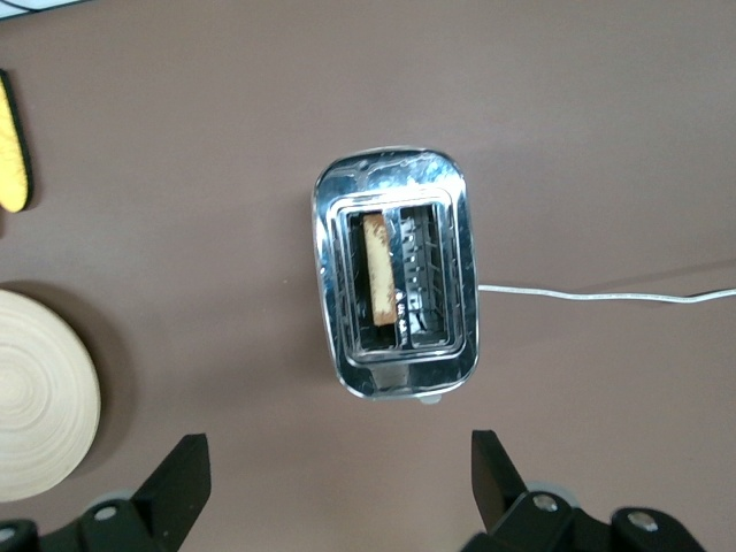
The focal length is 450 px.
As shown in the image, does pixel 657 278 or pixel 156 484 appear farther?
pixel 657 278

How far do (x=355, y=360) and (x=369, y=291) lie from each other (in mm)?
70

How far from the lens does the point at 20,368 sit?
0.60 meters

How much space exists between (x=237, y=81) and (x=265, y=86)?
0.04 m

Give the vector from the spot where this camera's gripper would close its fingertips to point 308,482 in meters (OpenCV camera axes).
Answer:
(-0.081, 0.244, 0.493)

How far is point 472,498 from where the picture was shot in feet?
2.16

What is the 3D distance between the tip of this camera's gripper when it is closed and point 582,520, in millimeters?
85

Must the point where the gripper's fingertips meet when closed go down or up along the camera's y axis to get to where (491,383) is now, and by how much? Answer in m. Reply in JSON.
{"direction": "down", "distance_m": 0.091}

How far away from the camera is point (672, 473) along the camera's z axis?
25.63 inches

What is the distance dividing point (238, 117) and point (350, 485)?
54.6 centimetres

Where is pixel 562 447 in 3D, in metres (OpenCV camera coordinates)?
(0.281, 0.249, 0.647)

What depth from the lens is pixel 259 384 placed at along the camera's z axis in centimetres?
63.8

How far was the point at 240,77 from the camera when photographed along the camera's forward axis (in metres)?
0.58

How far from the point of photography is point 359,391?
0.45 m

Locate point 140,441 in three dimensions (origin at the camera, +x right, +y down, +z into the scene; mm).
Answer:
(-339, 241, 651)

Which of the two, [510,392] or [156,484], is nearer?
[156,484]

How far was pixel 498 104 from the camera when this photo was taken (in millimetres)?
585

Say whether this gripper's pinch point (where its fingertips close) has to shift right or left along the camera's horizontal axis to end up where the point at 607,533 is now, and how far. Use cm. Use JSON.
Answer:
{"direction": "right", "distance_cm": 6.4}

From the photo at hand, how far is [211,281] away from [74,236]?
0.651 feet

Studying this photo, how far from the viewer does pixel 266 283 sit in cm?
61.8

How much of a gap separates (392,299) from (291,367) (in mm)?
263

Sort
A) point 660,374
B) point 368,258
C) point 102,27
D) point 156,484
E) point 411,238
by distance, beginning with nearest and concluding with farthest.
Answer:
point 156,484
point 368,258
point 411,238
point 102,27
point 660,374

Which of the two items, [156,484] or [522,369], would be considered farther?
[522,369]

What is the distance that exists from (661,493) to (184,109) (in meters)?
0.88

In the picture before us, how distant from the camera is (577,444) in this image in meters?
0.65

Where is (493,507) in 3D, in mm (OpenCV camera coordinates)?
(35, 65, 125)

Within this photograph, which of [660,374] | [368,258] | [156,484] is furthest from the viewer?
[660,374]
